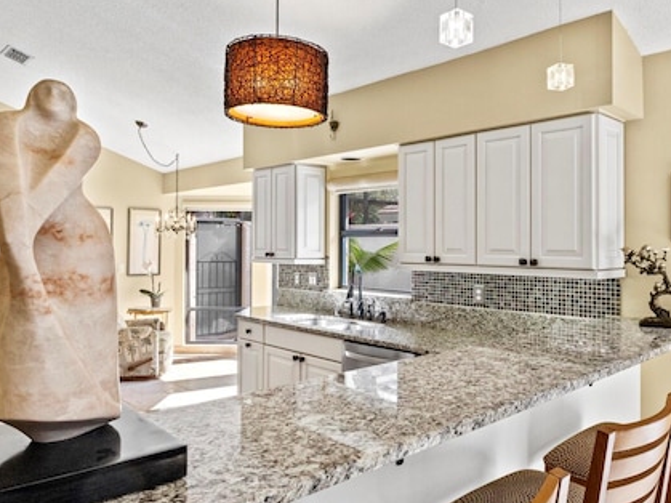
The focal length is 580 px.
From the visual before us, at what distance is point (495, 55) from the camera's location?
327cm

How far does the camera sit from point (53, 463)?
87 cm

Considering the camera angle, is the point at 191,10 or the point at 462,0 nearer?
the point at 462,0

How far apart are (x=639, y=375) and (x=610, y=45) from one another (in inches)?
67.1

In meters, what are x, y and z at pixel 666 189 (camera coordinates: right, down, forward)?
(1.76, -0.33, 2.96)

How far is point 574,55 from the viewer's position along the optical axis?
290 cm

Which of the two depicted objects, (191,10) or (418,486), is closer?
(418,486)

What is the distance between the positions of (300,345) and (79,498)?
3229 millimetres

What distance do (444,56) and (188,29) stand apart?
173 centimetres

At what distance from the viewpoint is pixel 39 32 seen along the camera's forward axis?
14.8 feet

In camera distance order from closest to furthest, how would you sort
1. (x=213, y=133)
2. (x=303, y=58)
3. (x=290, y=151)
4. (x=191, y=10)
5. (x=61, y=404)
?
(x=61, y=404) < (x=303, y=58) < (x=191, y=10) < (x=290, y=151) < (x=213, y=133)

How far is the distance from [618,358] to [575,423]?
0.34 metres

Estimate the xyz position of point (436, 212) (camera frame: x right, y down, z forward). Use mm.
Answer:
(644, -250, 3637)

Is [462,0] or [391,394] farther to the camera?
[462,0]

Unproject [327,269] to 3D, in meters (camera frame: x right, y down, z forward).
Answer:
(-0.06, 0.16, 5.05)

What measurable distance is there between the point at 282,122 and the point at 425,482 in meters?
1.50

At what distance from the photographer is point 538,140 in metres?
3.08

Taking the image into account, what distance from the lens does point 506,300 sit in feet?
11.8

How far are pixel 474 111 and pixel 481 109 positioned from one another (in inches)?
1.8

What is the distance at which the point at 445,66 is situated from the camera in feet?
11.6

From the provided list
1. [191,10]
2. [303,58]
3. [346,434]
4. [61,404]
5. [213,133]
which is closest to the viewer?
[61,404]

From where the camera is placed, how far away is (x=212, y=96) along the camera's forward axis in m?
4.98

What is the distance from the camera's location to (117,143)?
24.0 ft
